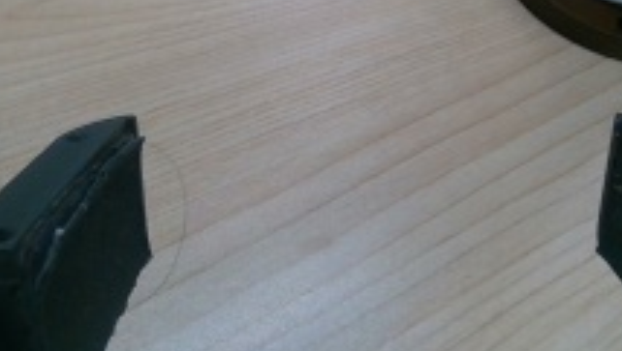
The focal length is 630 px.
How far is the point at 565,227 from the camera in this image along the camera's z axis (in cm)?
19.6

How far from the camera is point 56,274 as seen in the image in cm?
7.1

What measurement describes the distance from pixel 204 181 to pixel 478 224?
0.08 meters

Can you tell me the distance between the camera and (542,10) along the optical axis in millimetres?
236

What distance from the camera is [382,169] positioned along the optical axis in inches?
7.84

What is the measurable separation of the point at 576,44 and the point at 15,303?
22.4 cm

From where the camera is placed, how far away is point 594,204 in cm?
20.1

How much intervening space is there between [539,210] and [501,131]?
0.03 meters

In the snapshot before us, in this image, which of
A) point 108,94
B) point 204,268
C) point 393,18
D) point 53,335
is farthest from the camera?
point 393,18

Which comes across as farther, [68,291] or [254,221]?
[254,221]

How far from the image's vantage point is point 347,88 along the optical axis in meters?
0.21

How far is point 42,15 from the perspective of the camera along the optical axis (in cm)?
21.6

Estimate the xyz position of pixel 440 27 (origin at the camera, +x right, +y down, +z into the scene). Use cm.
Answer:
(4.8, -5.6, 23.3)

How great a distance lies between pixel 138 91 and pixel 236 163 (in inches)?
1.67

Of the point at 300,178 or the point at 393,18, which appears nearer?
the point at 300,178

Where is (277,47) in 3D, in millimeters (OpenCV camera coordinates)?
(-12, -45, 220)

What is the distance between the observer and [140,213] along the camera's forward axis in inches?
3.77

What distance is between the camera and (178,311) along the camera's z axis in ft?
0.56

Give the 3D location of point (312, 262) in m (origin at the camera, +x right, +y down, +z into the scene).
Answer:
(0.000, 0.024, 0.182)

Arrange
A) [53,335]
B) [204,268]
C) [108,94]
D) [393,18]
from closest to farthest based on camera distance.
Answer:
1. [53,335]
2. [204,268]
3. [108,94]
4. [393,18]

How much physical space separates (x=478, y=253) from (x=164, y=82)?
0.11 metres

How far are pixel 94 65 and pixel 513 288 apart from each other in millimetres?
149

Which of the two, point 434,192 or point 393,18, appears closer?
point 434,192
